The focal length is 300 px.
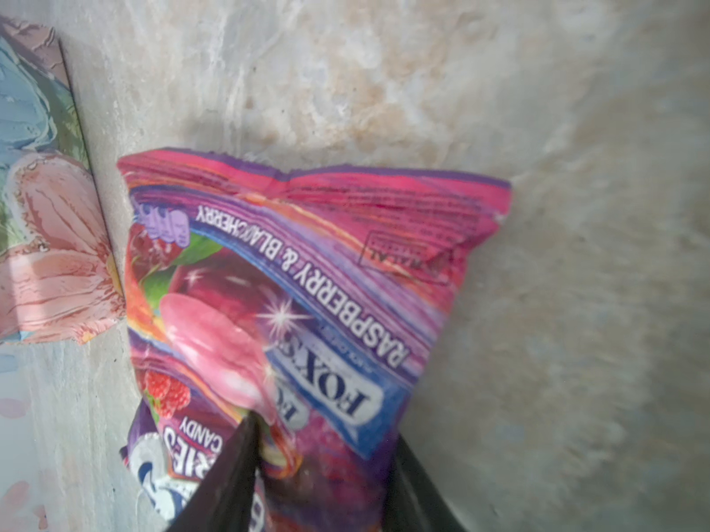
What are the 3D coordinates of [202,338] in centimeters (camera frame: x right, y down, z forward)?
(-4.5, 2.0, 8.2)

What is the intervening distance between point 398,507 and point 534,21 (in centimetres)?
10.9

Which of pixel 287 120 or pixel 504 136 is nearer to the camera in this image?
pixel 504 136

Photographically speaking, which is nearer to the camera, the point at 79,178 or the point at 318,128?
the point at 318,128

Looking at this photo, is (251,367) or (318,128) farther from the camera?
(318,128)

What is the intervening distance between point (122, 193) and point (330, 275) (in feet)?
0.574

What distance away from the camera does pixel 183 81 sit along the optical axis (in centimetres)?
12.9

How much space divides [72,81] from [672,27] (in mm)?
301

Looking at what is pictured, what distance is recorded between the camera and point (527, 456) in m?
0.080

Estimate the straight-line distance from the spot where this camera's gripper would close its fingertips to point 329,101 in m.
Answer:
0.100

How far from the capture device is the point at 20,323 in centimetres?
14.3

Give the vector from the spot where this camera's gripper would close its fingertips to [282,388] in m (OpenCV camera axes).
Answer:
(-0.005, -0.022, -0.020)

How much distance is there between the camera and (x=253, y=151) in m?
0.113

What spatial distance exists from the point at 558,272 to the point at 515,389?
2.9 centimetres

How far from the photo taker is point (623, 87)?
0.066m

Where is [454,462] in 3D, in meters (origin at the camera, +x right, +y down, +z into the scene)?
(0.027, 0.052, 0.089)

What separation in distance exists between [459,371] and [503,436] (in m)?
0.017

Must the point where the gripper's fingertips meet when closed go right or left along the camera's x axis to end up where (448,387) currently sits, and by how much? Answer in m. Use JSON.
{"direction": "right", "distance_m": 0.039}

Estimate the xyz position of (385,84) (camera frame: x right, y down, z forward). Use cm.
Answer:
(0.8, -4.8, 8.7)

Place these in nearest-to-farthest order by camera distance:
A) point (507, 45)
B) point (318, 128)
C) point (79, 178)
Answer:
1. point (507, 45)
2. point (318, 128)
3. point (79, 178)

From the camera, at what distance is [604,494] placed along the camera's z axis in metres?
0.074

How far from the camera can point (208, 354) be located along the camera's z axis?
82 mm

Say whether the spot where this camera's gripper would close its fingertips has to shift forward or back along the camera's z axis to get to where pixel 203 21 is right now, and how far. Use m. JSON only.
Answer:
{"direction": "forward", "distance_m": 0.026}

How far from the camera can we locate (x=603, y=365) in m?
0.071

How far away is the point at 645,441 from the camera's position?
0.069 meters

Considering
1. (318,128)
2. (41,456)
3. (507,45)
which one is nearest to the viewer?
(507,45)

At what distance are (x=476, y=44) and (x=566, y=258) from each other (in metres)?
0.051
